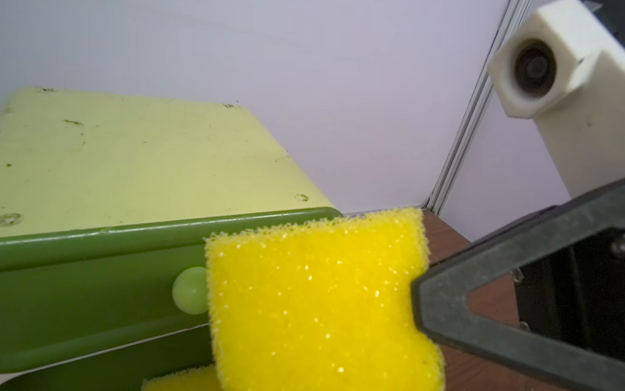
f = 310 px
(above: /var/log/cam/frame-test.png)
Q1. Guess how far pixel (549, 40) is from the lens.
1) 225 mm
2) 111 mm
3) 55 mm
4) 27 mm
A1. 2) 111 mm

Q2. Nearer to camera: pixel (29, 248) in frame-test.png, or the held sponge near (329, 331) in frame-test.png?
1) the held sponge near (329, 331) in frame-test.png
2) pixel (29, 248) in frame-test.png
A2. 1) the held sponge near (329, 331) in frame-test.png

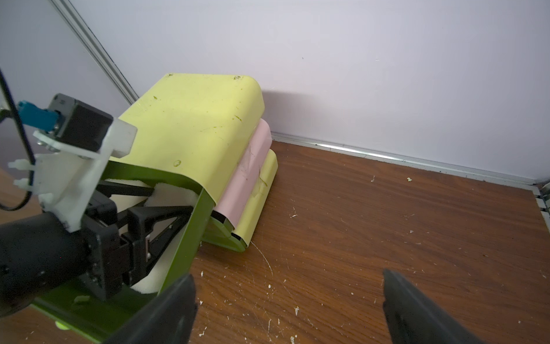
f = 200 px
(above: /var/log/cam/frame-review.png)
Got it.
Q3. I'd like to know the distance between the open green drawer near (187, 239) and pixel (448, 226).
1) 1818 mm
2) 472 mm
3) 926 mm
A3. 2) 472 mm

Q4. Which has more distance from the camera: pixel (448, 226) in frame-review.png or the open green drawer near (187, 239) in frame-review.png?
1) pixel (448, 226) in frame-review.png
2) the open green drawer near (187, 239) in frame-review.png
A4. 1) pixel (448, 226) in frame-review.png

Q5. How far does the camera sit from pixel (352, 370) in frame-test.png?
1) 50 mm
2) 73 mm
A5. 2) 73 mm

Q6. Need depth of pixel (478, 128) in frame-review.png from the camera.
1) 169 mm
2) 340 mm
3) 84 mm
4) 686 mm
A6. 2) 340 mm

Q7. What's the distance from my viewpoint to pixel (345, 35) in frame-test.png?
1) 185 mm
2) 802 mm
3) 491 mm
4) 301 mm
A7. 3) 491 mm

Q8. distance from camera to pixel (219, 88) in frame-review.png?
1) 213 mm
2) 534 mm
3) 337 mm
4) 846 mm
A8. 3) 337 mm

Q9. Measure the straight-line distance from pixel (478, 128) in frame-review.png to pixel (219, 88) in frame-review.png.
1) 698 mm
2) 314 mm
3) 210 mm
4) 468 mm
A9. 4) 468 mm

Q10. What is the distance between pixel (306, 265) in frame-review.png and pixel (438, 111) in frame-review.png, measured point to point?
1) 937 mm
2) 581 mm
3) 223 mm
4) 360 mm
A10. 4) 360 mm

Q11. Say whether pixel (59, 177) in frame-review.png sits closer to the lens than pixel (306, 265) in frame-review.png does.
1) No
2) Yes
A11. 2) Yes

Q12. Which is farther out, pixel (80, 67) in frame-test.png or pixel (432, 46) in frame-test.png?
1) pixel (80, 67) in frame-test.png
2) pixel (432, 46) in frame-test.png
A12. 2) pixel (432, 46) in frame-test.png

